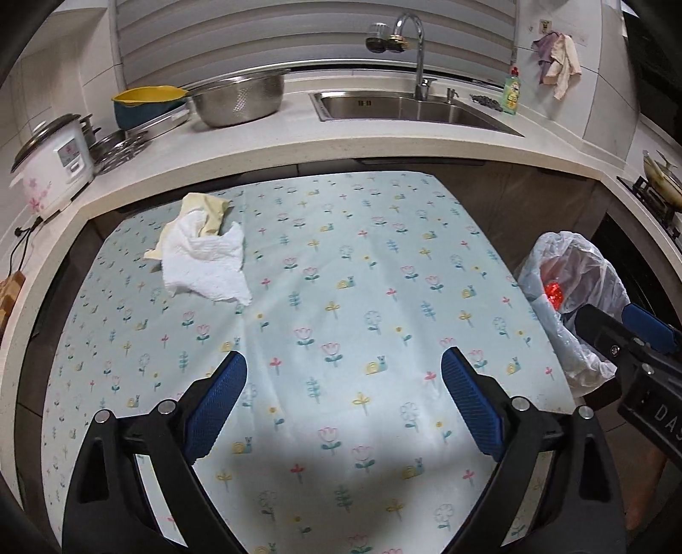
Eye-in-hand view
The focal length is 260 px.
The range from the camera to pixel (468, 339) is 23.1 centimeters.
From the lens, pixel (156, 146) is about 49.8 centimeters away.
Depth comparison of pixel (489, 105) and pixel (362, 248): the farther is pixel (489, 105).
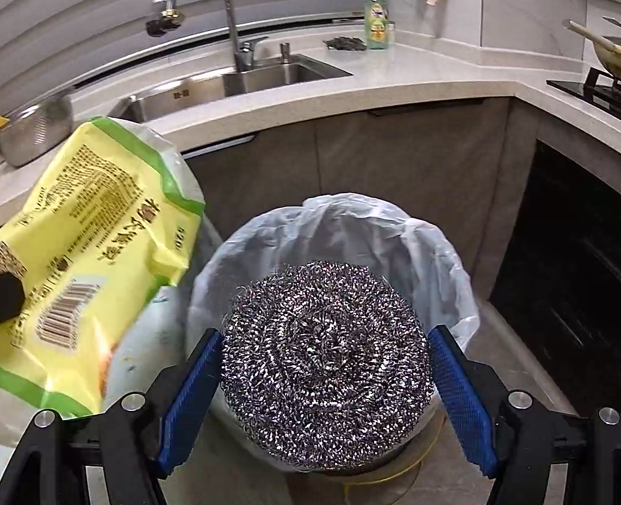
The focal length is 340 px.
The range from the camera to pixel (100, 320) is 10.3 centimeters.
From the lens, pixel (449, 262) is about 29.3 centimeters away.
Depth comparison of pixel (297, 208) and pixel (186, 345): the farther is pixel (297, 208).
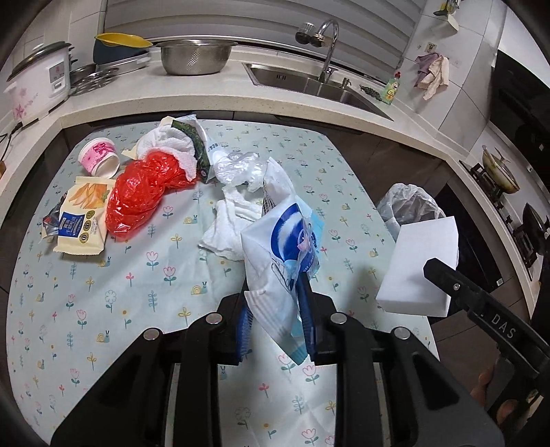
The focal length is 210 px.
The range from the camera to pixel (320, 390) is 17.2 centimeters.
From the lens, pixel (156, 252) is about 23.0 centimeters away.
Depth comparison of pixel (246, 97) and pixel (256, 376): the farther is pixel (246, 97).
